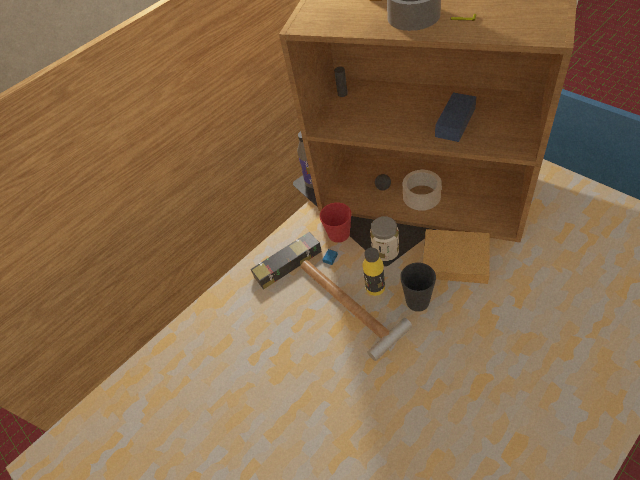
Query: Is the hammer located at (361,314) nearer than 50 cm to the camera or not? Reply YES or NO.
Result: NO
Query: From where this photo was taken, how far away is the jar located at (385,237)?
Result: 114.3 cm
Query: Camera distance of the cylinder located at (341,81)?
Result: 117.3 cm
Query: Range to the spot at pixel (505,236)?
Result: 119.7 cm
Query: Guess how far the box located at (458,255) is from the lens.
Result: 115.8 cm
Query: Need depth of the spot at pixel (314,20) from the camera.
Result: 96.1 cm
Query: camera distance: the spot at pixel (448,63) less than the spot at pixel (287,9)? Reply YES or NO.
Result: YES
